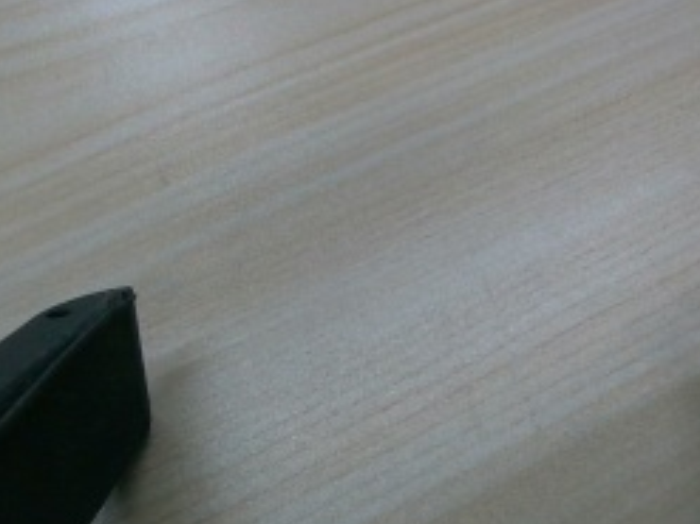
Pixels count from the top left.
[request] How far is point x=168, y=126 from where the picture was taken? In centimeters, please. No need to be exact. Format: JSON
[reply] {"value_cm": 15}
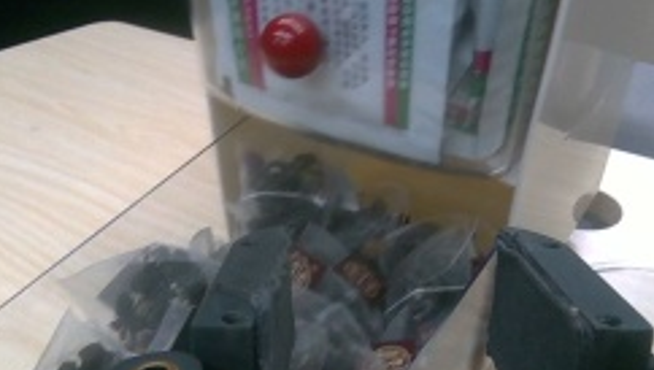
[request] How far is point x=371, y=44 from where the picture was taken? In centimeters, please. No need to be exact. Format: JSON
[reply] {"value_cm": 16}
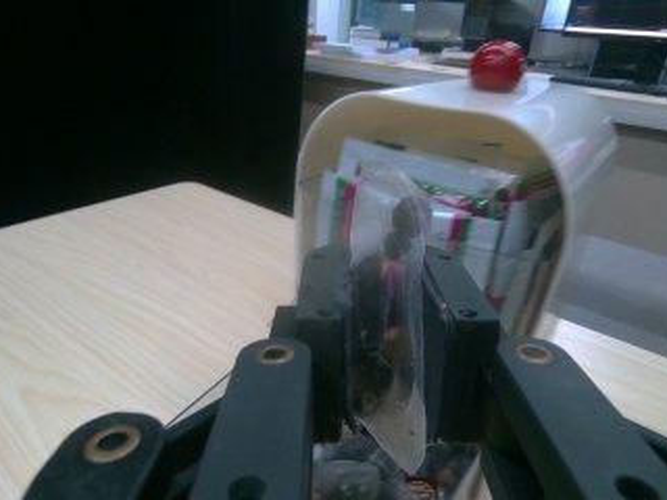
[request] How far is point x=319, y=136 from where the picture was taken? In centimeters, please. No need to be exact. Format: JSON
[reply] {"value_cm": 21}
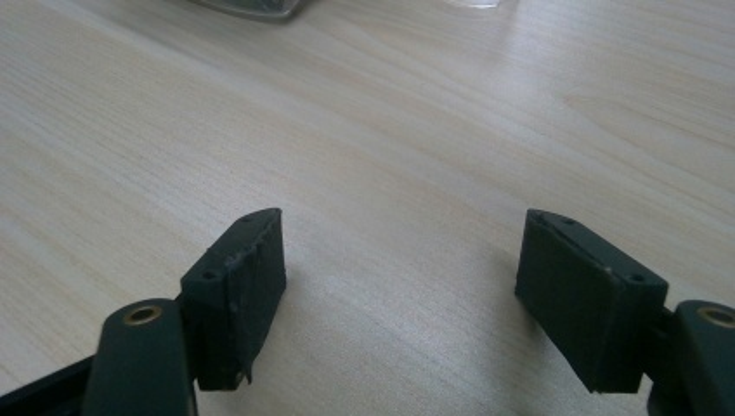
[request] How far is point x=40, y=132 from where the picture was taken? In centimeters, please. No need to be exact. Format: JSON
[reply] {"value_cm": 13}
